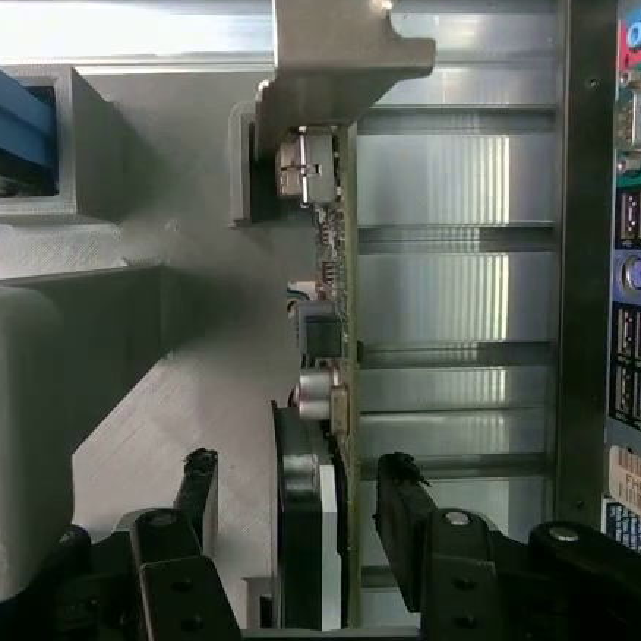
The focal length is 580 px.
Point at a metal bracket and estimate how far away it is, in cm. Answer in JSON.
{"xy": [341, 54], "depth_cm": 6.7}
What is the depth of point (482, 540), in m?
0.10
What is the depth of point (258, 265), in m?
0.19
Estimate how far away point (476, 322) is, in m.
0.20
